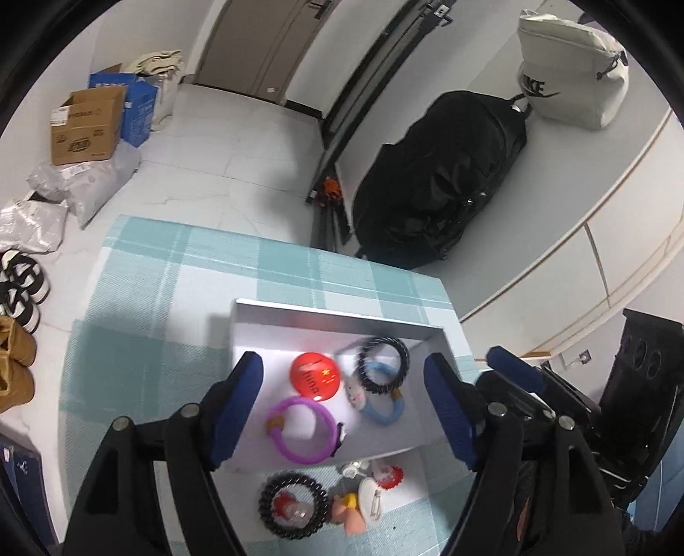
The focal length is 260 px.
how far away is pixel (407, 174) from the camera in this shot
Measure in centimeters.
47

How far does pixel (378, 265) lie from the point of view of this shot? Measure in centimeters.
35

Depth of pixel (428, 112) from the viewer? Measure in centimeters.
45

